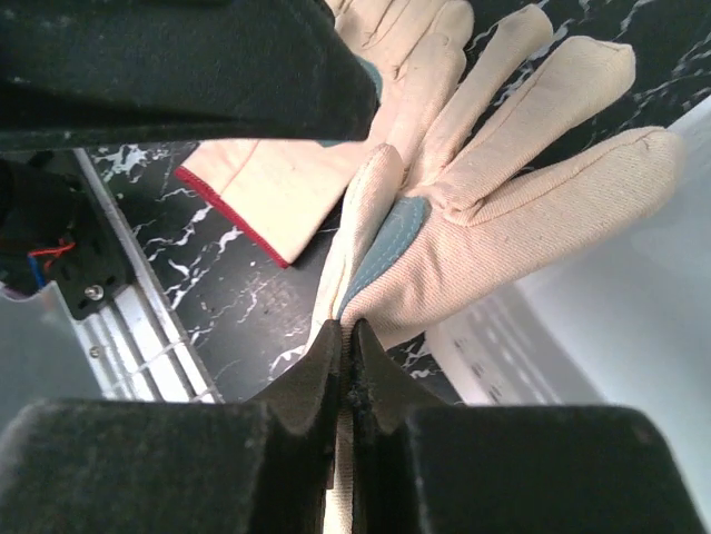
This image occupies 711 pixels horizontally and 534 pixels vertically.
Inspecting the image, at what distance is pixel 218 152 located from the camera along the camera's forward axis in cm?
33.9

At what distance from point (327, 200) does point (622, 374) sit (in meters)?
0.22

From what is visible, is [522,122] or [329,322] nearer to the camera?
[329,322]

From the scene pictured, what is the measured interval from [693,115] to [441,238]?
140 millimetres

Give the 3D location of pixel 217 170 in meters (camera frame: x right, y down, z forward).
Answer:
(-0.107, -0.075, 0.339)

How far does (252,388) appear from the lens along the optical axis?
0.33 metres

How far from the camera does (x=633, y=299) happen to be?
0.845 feet

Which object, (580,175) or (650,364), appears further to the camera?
(650,364)

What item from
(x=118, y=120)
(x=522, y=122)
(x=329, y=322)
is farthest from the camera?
(x=522, y=122)

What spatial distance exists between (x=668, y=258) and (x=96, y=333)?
1.421 ft

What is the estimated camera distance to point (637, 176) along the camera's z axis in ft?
0.43

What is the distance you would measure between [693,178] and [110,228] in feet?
1.42

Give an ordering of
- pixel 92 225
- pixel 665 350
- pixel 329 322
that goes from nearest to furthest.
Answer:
pixel 329 322
pixel 665 350
pixel 92 225

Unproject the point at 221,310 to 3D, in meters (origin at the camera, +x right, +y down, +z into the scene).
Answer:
(-0.105, 0.035, 0.344)

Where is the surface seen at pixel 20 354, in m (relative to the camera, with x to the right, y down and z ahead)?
(-0.311, 0.081, 0.400)

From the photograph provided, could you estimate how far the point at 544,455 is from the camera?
0.03 meters

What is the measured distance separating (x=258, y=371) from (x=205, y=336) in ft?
0.18

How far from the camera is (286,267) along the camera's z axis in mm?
317

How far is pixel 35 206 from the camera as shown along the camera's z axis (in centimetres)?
34.6

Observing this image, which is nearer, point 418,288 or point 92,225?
point 418,288

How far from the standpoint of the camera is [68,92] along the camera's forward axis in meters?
0.07

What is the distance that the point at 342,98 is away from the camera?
88mm

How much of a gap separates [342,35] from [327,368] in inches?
11.47
